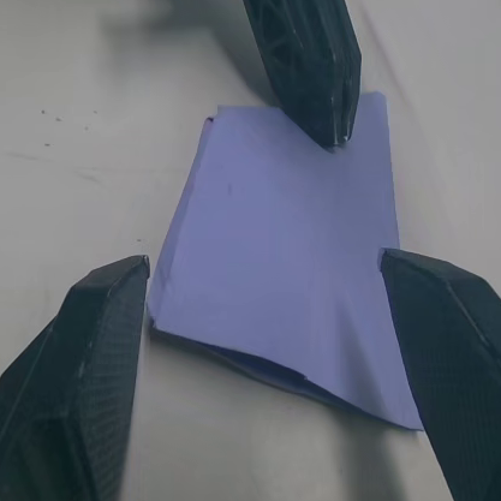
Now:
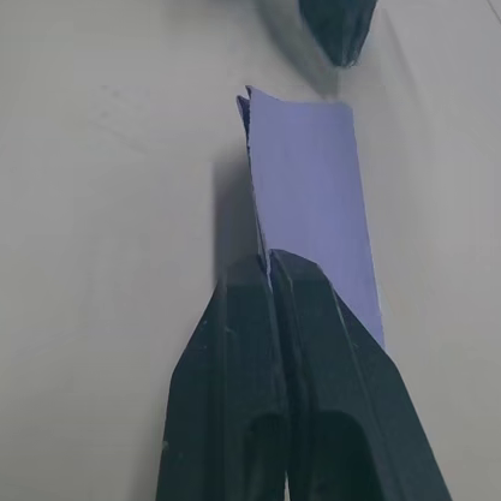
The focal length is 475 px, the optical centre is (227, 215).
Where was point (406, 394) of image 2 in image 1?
on the gripper
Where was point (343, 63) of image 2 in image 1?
moved
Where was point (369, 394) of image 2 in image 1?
on the gripper
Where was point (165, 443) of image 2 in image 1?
on the gripper
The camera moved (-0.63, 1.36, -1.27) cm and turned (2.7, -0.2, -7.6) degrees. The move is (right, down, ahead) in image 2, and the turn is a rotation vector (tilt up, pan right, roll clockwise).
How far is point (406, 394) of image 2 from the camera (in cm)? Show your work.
Same point in image 1: it moves with the camera, so can't triangulate
Estimated depth: about 6.2 cm
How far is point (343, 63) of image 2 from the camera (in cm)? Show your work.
Same point in image 1: it moved, so can't triangulate
Estimated depth: about 19.7 cm
